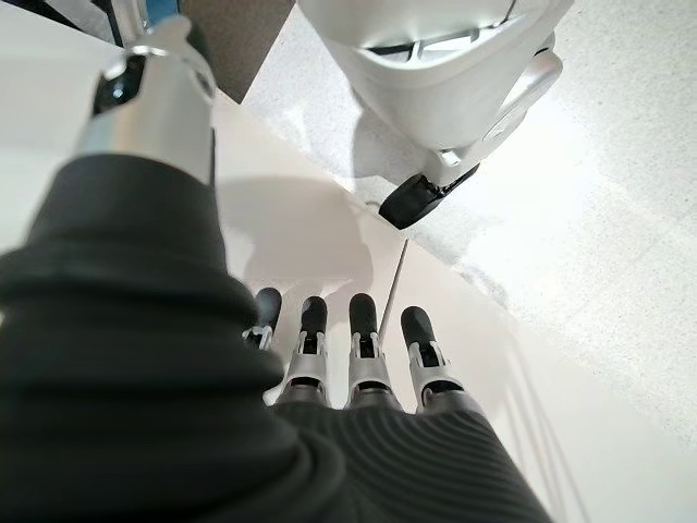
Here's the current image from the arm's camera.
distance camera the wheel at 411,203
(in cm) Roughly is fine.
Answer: 54 cm
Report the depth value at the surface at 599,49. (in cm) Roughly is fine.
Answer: 51 cm
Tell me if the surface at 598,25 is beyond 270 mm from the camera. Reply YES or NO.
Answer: YES
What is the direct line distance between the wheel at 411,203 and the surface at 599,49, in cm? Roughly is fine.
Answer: 34 cm
